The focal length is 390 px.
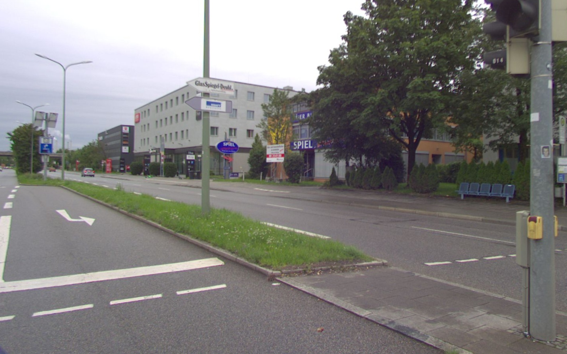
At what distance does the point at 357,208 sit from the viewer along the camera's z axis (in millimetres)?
17596

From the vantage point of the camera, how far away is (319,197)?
2247 cm

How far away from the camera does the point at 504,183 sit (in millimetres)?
17150

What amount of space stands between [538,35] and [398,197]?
18.2 m

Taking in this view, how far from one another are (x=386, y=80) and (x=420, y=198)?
24.4 ft

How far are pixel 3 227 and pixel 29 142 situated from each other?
6403 centimetres

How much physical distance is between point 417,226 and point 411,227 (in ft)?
1.29

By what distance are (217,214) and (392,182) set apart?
15.5m

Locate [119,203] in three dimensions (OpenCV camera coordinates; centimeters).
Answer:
(-580, 89, 1448)

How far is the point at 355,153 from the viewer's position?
1068 inches

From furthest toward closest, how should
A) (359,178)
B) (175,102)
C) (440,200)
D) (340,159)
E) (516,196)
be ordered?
(175,102) > (340,159) > (359,178) > (440,200) > (516,196)

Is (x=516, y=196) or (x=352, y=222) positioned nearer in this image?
(x=352, y=222)

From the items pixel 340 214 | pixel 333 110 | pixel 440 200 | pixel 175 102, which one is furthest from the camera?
pixel 175 102

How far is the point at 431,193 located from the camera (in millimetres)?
20599

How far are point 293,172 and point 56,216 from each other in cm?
2178

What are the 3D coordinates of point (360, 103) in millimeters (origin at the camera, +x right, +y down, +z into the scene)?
(4826, -4411, 24001)

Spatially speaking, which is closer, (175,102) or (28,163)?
(28,163)

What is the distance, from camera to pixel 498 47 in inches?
137

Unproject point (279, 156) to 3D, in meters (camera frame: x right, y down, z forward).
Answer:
(-0.26, -1.72, 34.63)

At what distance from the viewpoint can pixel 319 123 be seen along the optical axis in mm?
27502

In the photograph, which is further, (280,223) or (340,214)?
(340,214)

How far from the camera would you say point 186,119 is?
68.5m

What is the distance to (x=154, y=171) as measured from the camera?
223 feet
